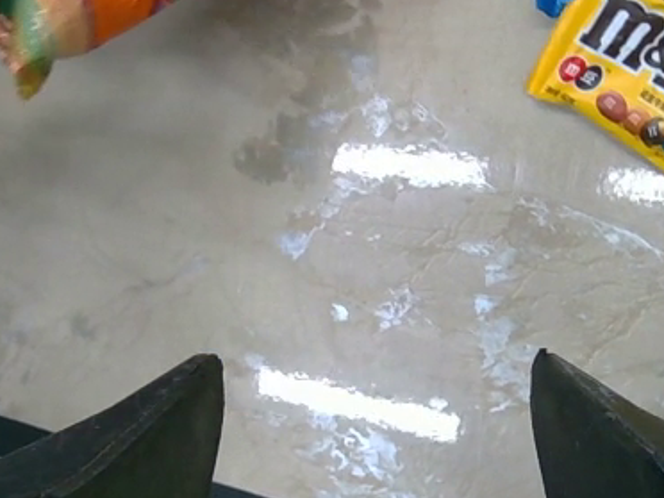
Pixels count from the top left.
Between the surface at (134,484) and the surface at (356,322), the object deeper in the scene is the surface at (356,322).
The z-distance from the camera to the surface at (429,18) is 358 mm.
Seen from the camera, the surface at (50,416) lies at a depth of 459 mm.
